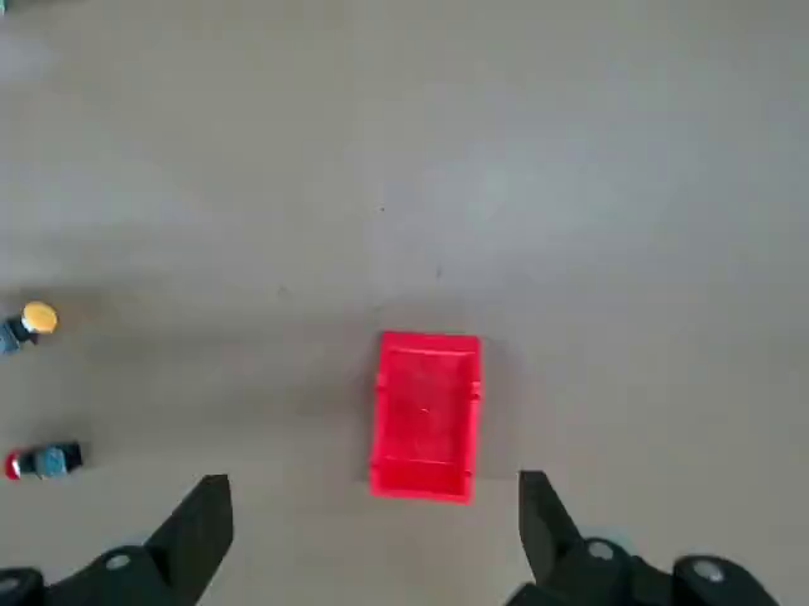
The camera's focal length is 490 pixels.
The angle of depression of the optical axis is 82°.
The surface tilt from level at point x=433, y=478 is 87°.
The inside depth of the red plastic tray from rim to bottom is 74 mm.
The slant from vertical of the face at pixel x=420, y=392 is 88°.
